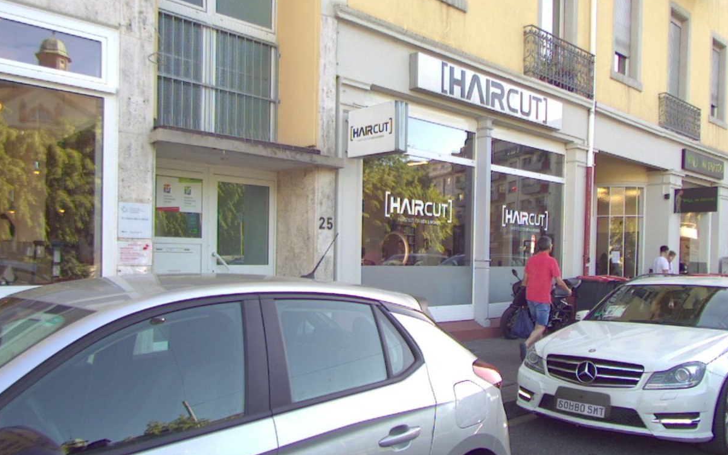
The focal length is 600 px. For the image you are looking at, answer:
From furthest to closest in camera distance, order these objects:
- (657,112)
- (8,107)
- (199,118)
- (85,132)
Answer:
(657,112), (8,107), (199,118), (85,132)

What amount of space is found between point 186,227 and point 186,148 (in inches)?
42.2

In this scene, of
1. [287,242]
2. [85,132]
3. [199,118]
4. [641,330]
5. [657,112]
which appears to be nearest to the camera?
[641,330]

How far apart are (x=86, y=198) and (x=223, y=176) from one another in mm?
1704

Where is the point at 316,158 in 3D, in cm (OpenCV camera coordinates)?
(-61, -82, 749)

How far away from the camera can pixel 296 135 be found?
8069 millimetres

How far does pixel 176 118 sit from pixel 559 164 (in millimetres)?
8359

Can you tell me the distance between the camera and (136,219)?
6.15 metres

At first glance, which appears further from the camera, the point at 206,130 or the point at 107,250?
the point at 206,130

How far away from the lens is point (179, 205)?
7.38 metres

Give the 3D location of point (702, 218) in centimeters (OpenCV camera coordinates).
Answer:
(1007, -24, 1825)

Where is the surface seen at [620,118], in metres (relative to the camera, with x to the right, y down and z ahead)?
(5.57, -2.26, 13.39)

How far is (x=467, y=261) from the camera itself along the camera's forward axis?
409 inches

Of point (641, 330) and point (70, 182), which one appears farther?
point (70, 182)

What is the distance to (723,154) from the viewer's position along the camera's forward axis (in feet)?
56.7

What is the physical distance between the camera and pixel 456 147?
9.93 meters

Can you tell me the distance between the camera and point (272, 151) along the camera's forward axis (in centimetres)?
706

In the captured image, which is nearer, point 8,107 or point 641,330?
point 641,330

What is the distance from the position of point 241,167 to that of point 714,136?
14.8 metres

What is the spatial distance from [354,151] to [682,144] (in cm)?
1143

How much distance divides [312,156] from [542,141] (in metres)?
5.91

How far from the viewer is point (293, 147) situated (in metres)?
7.24

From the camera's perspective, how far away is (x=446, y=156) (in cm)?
978
